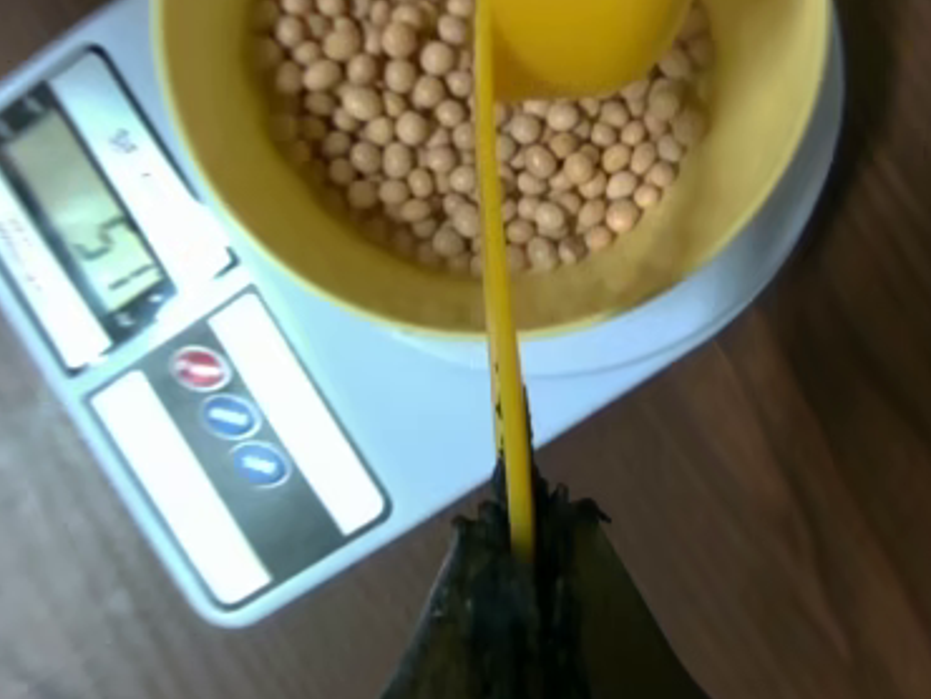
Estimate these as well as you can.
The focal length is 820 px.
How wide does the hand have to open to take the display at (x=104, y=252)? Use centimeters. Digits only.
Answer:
1.8
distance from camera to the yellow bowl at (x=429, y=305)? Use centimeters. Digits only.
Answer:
15.4
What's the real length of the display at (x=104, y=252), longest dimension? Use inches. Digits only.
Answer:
2.0
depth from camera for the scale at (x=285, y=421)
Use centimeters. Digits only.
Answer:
20.5
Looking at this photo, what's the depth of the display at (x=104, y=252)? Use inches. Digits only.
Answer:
8.2
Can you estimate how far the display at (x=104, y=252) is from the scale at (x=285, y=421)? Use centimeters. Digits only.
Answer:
6.3
